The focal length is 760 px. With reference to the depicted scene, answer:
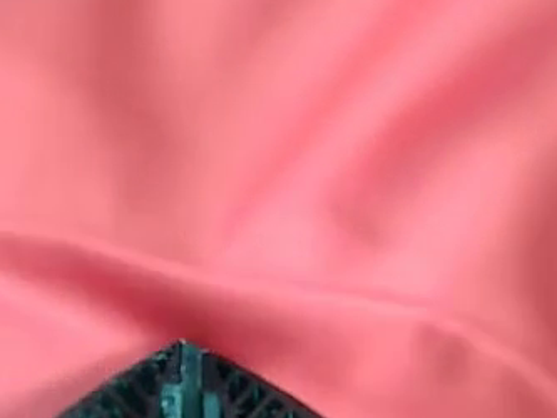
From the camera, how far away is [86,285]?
0.134 m

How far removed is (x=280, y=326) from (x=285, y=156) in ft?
0.102

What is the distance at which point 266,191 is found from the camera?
13.8 centimetres

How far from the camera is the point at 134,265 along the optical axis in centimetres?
13.3

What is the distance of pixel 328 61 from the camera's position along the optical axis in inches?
5.39

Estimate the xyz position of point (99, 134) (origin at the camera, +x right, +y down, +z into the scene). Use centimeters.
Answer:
(-3.2, -1.3, 13.4)

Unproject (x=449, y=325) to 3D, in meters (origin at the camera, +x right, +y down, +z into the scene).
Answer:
(0.032, 0.022, 0.143)

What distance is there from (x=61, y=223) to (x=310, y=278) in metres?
0.046

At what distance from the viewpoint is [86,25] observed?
0.131 m

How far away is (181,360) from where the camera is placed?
0.126 metres

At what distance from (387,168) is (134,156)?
0.046 m

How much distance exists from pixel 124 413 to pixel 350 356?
49 millimetres

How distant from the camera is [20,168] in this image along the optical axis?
0.433 ft

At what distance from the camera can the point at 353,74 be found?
138mm

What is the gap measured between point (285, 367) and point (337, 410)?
0.014 meters

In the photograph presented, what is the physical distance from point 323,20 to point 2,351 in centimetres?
8.2

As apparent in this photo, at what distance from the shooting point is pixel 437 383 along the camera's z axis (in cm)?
14.5

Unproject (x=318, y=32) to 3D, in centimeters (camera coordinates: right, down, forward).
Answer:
(0.7, -3.1, 13.6)
